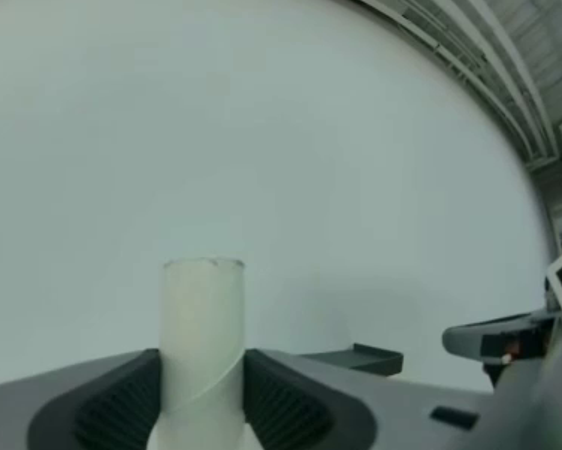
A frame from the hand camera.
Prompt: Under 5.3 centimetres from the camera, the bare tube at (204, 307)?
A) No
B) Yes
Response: A

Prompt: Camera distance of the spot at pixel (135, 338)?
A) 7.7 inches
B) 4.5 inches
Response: A

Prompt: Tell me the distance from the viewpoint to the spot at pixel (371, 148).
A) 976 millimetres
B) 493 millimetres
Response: B

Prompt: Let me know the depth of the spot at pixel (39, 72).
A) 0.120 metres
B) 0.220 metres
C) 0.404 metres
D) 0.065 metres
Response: B

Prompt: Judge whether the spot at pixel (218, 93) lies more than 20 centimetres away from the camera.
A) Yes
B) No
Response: A

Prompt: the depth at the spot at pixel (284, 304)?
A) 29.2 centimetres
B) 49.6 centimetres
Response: A

